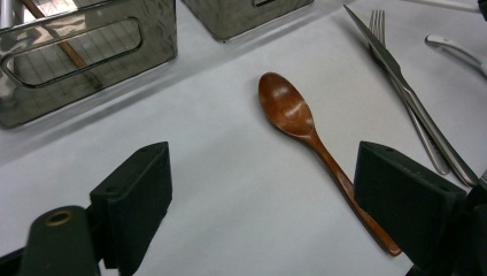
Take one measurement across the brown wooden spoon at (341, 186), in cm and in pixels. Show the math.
Real size ≈ 17.9 cm
Endpoints: (262, 75), (388, 252)
Size in pixels = √((388 - 262)² + (252 - 75)²) = 217 px
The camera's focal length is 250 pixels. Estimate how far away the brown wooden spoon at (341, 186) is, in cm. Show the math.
Depth = focal length × real size / size in pixels = 250 × 17.9 / 217 = 20.6 cm
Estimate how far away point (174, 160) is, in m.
0.20
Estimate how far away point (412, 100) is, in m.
0.26
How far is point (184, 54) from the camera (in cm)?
24.1
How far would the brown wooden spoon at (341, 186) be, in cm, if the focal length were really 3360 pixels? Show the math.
Depth = focal length × real size / size in pixels = 3360 × 17.9 / 217 = 277.2 cm
